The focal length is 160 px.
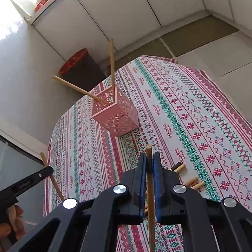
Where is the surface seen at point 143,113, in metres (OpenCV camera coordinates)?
(0.045, -0.033, 0.413)

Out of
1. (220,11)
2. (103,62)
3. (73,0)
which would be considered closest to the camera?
(220,11)

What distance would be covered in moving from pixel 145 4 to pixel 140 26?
185 mm

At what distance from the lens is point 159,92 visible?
0.418 m

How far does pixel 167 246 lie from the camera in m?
0.215

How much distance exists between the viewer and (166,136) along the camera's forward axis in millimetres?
336

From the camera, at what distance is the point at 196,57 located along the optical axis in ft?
2.591

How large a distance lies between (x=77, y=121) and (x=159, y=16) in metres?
0.976

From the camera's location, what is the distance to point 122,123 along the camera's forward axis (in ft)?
1.236

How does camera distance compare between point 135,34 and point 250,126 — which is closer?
point 250,126

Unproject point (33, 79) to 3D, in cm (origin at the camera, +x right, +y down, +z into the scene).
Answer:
(-57.1, -26.8, 82.5)

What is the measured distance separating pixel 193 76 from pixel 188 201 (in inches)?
15.10

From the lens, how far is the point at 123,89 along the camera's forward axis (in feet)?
1.682

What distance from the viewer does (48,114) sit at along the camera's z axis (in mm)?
862

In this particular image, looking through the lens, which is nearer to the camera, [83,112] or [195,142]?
[195,142]

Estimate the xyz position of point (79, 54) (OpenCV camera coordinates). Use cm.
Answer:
(-37.3, -53.6, 110.6)

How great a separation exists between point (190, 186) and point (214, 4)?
114.5 cm

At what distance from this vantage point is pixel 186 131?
0.313m

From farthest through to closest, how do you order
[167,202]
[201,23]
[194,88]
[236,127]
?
1. [201,23]
2. [194,88]
3. [236,127]
4. [167,202]

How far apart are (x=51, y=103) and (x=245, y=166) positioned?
988 millimetres

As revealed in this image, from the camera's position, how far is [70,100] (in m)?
1.100

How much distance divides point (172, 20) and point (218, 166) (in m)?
1.175

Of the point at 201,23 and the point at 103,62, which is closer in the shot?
the point at 201,23
